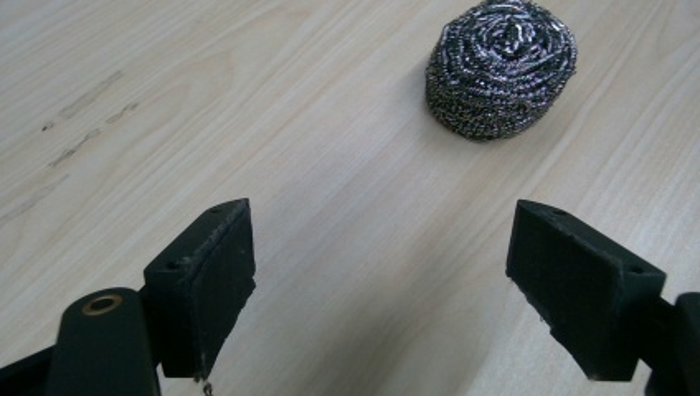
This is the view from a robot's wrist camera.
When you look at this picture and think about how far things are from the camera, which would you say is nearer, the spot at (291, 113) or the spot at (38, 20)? The spot at (291, 113)
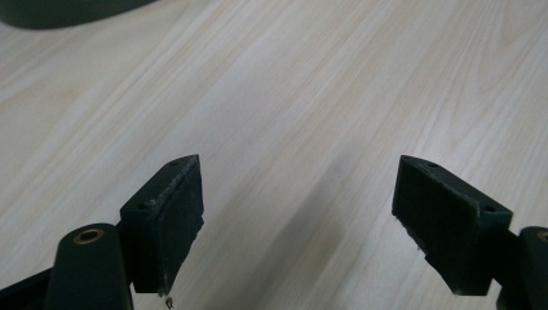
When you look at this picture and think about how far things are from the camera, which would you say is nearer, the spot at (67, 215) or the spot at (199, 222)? The spot at (199, 222)
